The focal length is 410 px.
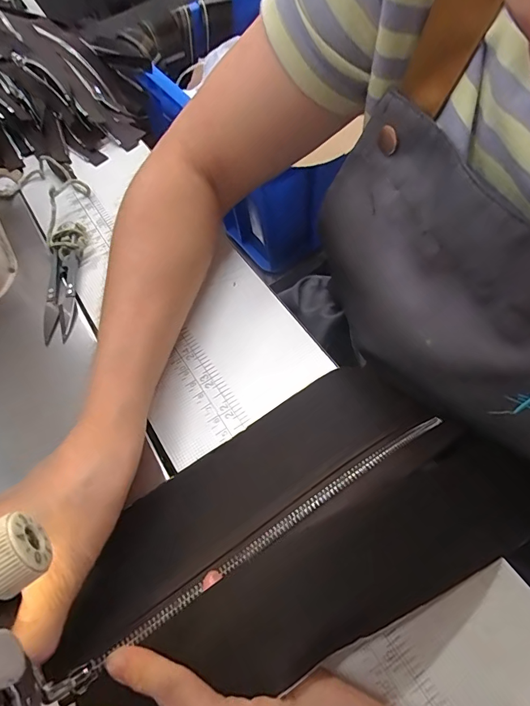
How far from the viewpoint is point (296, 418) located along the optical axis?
9.55 inches

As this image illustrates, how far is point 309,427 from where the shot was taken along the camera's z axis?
0.780ft

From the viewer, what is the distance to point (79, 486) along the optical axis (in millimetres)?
188

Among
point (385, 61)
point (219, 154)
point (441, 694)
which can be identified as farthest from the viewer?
point (219, 154)

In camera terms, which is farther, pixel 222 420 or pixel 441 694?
pixel 222 420

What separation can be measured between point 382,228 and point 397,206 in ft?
0.048

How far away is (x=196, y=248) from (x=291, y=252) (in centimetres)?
37.3

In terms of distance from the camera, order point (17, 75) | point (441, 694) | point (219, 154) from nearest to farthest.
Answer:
1. point (441, 694)
2. point (219, 154)
3. point (17, 75)

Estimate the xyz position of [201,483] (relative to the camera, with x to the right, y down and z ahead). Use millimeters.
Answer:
(-36, 75, 234)

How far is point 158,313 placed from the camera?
239mm

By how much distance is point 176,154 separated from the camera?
0.852ft

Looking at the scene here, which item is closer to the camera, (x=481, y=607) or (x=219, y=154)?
(x=481, y=607)

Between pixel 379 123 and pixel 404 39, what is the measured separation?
0.038m

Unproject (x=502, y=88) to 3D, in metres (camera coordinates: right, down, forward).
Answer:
(0.102, -0.114, 0.175)

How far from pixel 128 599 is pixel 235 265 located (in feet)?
0.727

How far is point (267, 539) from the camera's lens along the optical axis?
0.707 feet

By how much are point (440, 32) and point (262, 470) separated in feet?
0.768

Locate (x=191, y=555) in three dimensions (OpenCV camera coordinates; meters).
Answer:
(-0.039, 0.108, 0.217)

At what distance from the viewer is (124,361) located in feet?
0.726

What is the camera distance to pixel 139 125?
1.351ft

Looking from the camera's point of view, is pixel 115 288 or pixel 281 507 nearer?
pixel 281 507

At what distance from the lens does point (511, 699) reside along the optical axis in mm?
183

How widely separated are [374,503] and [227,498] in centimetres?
7.9
